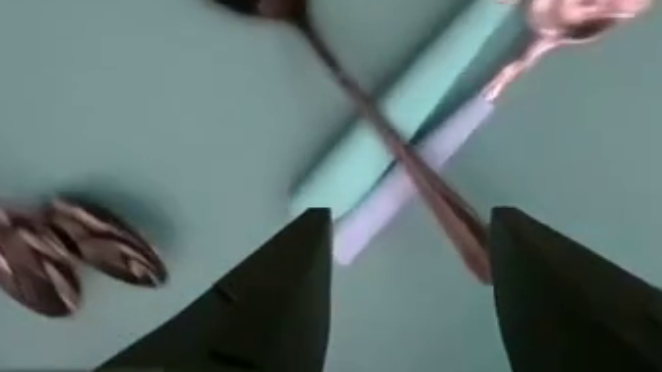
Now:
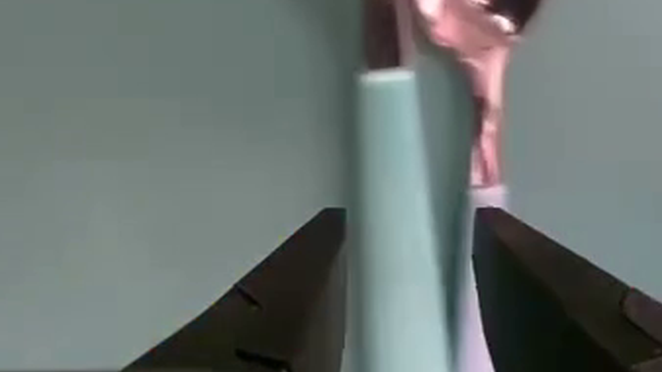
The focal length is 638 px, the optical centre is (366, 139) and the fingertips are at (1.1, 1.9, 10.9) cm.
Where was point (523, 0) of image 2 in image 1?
[584, 30]
